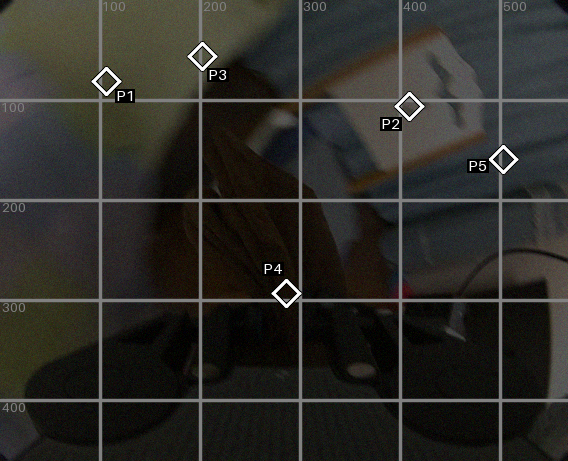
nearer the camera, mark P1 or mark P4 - mark P4
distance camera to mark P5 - 136 cm
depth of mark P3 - 50 cm
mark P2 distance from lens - 58 cm
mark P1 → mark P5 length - 215 cm
